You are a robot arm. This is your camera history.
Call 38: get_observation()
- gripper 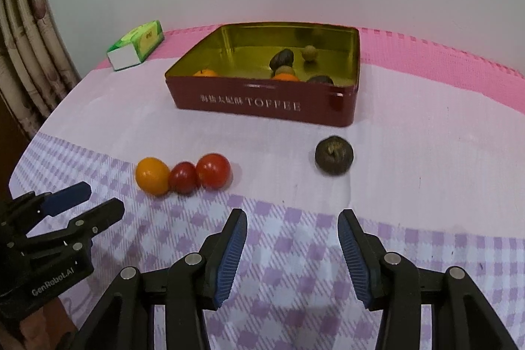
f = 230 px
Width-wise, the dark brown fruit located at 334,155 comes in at 3.4 centimeters.
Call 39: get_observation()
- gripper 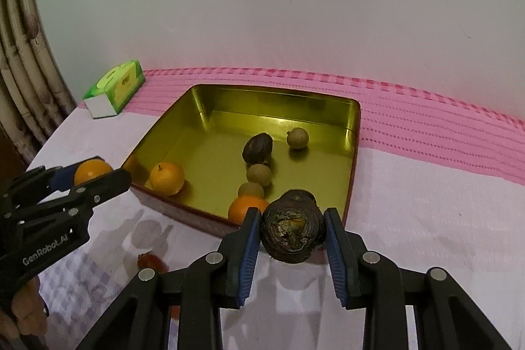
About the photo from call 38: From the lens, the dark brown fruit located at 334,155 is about 19.0 centimeters away.
